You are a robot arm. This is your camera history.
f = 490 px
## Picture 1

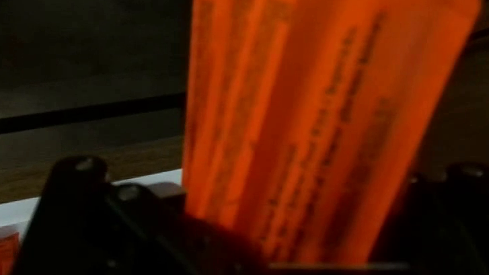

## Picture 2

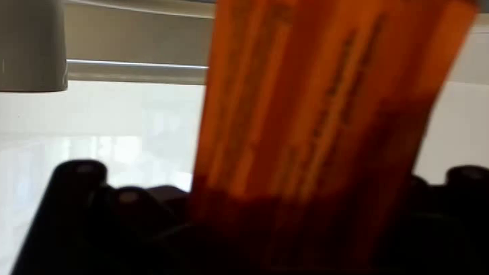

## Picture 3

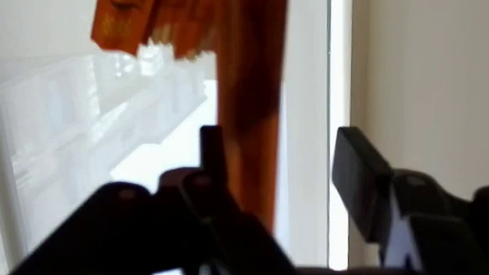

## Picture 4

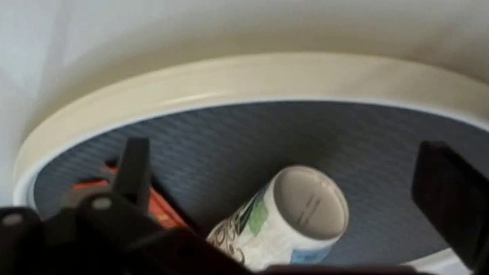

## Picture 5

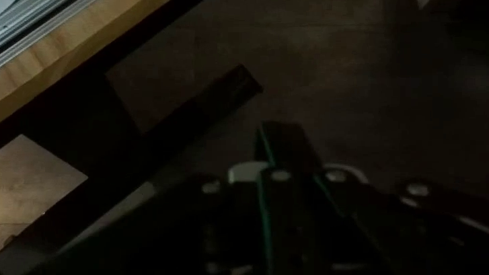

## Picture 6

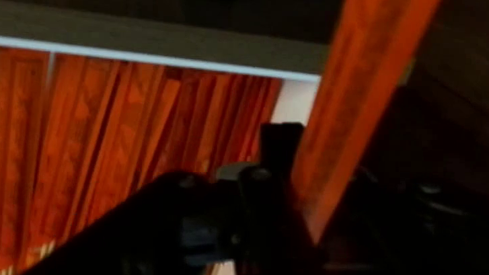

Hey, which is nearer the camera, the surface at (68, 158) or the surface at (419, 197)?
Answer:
surface at (419, 197)
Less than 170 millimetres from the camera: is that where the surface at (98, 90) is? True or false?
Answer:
false
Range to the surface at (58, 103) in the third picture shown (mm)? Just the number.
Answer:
1063
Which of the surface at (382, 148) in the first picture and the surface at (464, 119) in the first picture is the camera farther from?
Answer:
surface at (464, 119) in the first picture
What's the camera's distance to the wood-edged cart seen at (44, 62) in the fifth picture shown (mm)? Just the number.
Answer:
363
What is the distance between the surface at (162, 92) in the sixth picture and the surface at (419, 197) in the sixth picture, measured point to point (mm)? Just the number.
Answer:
248
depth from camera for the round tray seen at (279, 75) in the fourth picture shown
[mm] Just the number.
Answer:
279
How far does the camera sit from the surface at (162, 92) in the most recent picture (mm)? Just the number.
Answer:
350
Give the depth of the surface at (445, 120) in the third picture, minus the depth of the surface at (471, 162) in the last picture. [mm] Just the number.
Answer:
256
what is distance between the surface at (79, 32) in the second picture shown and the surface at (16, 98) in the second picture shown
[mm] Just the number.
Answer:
187
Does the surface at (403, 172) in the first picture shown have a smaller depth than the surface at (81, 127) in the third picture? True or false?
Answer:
true
